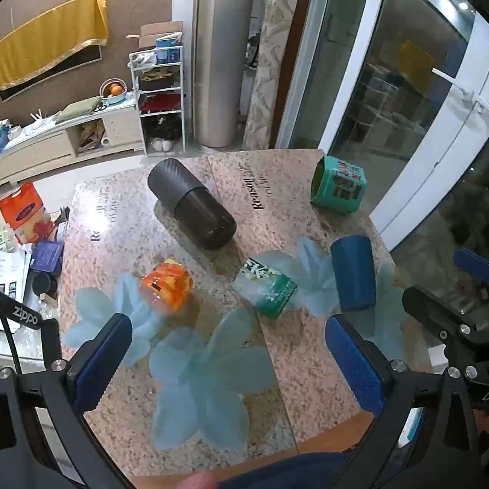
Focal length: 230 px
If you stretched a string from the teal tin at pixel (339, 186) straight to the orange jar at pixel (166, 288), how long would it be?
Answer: 0.344 m
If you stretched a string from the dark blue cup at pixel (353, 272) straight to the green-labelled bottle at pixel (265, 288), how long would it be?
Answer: 0.150 m
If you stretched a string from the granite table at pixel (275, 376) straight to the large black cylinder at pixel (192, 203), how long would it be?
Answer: 0.288 m
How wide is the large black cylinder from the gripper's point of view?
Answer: 0.071 m
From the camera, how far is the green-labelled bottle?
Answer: 0.296 m
